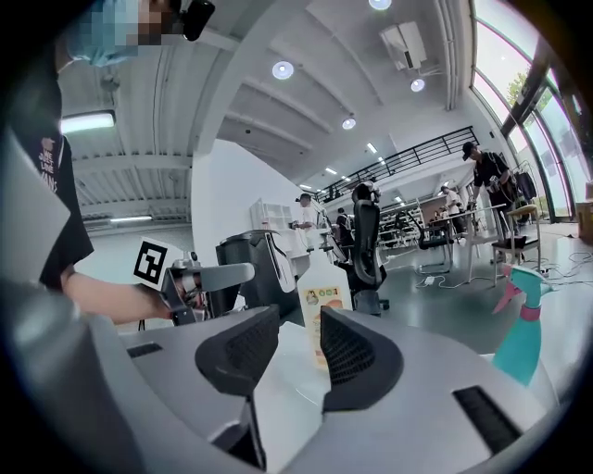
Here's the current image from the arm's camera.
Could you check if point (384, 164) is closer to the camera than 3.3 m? no
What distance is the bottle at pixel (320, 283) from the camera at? roughly 0.25 m
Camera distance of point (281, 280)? roughly 1.62 m
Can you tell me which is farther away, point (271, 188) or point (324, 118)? point (324, 118)
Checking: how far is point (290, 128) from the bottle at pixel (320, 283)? roughly 7.08 m
